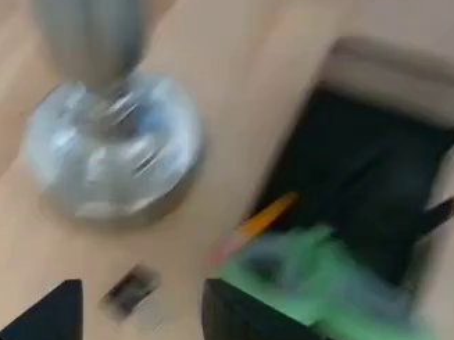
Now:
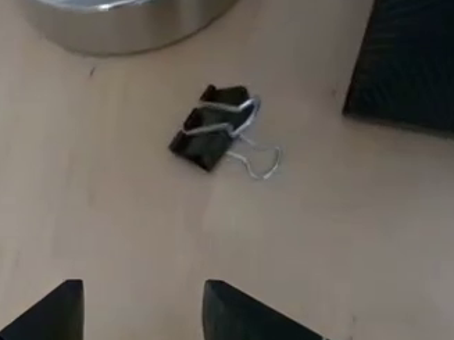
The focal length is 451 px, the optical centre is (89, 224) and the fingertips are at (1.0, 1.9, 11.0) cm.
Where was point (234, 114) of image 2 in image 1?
[139, 293]
